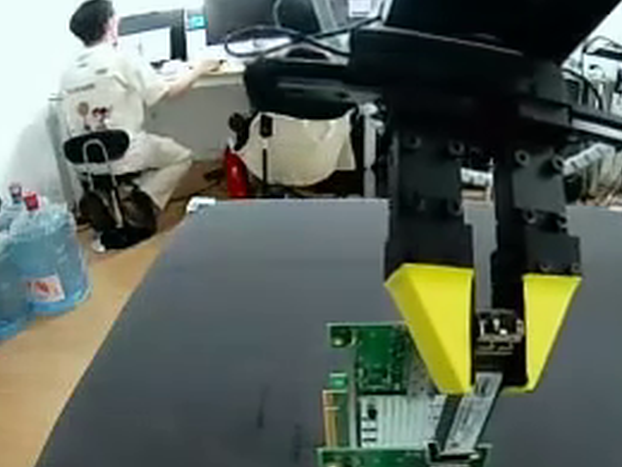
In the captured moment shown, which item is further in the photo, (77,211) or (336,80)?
(77,211)

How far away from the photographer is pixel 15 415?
1377 mm

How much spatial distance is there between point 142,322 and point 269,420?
203mm

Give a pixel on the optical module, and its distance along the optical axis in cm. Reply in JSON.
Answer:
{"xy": [467, 415], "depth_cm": 15.2}

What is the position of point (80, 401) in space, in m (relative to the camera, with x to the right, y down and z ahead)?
(-0.214, 0.141, 0.405)

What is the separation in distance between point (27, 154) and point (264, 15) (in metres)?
1.49

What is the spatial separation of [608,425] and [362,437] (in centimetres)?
23.0

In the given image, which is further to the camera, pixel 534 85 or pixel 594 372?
pixel 594 372

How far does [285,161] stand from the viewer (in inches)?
73.59

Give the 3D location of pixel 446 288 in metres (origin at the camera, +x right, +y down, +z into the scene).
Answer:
(0.039, 0.015, 0.141)

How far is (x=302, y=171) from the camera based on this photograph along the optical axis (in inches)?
75.01

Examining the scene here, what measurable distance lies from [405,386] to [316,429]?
144 millimetres

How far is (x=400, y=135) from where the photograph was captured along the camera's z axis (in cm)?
16.7

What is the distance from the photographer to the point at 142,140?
2224 millimetres

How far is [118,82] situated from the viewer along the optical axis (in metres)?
2.07

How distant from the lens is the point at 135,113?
2.18 metres

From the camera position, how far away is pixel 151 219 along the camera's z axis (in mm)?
2396

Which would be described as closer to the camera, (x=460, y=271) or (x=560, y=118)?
(x=460, y=271)
